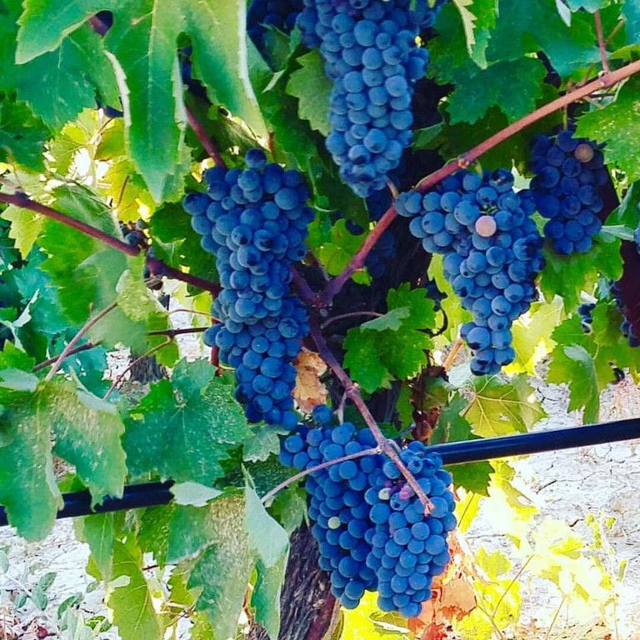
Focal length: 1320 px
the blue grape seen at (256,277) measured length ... 0.19 meters
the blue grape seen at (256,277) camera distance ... 0.89 meters
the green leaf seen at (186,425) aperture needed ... 0.10 meters
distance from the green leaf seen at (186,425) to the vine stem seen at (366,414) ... 0.13 meters
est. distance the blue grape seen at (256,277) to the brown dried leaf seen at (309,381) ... 0.12 meters
